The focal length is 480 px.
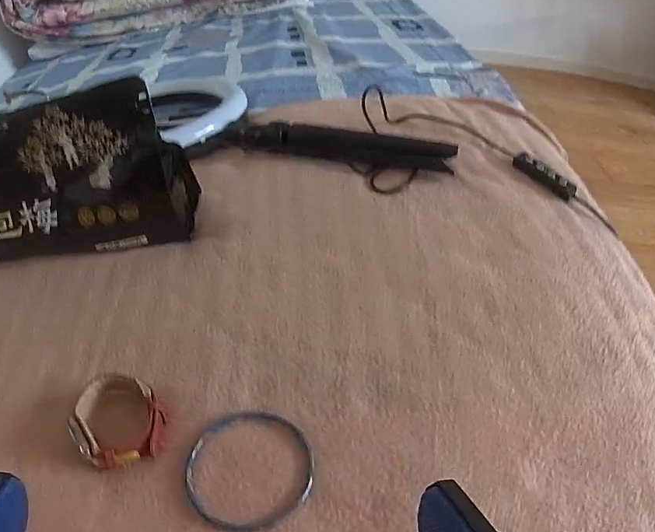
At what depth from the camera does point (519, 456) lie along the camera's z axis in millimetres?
243

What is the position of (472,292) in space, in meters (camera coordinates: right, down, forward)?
(0.104, 0.016, 0.332)

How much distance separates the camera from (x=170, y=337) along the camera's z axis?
12.11 inches

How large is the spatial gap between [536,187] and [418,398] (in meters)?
0.270

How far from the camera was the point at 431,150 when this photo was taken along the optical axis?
1.430ft

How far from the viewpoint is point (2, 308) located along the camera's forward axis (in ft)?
1.094

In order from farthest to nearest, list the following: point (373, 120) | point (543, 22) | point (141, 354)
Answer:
point (543, 22)
point (373, 120)
point (141, 354)

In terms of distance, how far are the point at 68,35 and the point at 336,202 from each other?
94.9 centimetres

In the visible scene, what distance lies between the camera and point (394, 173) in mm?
445

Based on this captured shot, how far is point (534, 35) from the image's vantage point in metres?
1.512

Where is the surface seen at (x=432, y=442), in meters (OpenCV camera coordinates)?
(0.062, 0.095, 0.250)

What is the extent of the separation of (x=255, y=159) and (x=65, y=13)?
831mm

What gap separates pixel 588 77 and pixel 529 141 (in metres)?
1.520

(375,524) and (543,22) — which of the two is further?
(543,22)

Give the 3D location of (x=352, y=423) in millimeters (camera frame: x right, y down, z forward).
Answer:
(16, 87, 260)

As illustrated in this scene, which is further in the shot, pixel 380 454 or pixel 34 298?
pixel 34 298

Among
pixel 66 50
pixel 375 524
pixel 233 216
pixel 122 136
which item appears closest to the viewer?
pixel 375 524

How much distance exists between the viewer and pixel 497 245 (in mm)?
370

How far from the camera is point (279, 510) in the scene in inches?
8.77

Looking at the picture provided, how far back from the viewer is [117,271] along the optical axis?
36.0 centimetres

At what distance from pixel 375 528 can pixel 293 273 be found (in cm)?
19.2

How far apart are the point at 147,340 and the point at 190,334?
0.030 m

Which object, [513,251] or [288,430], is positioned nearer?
[288,430]
